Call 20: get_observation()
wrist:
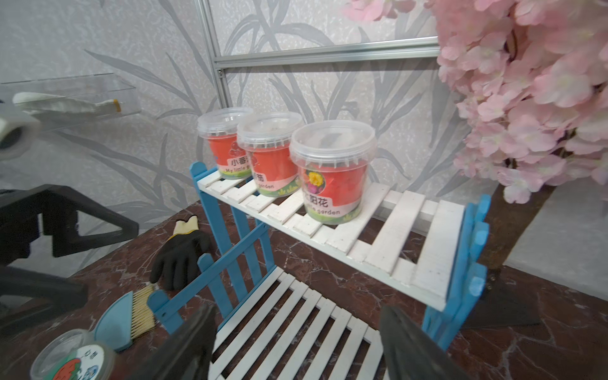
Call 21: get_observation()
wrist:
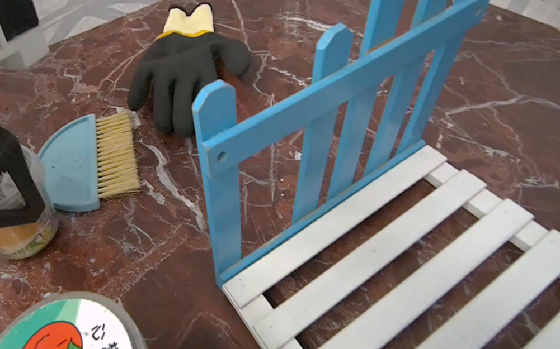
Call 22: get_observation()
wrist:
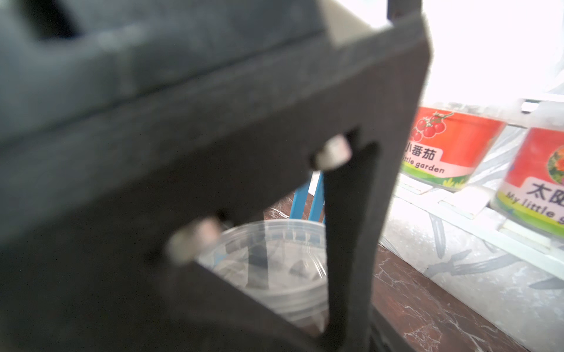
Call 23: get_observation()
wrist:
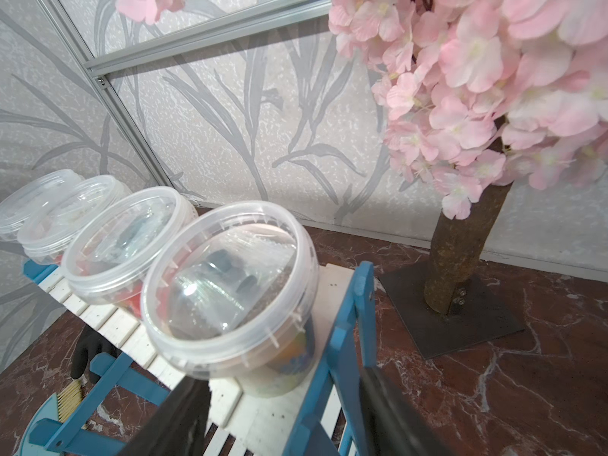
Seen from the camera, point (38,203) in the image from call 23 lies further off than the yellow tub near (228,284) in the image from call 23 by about 0.086 m.
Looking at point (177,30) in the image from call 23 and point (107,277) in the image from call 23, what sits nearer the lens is point (107,277) in the image from call 23.
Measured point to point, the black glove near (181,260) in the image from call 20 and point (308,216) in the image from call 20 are 0.449 m apart.
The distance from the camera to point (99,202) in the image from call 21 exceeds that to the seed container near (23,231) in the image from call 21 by 0.067 m.
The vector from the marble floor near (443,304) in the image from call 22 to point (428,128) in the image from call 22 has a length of 0.451 m.
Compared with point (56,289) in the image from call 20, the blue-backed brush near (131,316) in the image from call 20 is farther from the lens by 0.291 m.
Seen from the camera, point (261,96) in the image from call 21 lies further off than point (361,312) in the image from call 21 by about 0.151 m.
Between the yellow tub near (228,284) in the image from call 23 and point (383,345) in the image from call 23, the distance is 0.366 m.
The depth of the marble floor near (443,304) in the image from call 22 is 0.415 m.
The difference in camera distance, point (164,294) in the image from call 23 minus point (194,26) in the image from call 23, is -0.323 m.
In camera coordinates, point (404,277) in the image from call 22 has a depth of 0.461 m.
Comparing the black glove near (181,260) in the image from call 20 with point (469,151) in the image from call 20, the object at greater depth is the black glove near (181,260) in the image from call 20.
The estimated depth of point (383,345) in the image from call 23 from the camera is 0.400 m.
